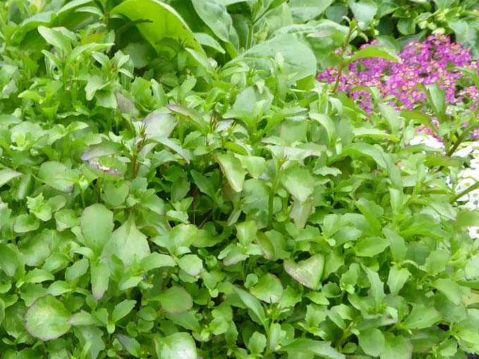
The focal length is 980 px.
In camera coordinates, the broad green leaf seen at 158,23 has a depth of 55.0 centimeters.
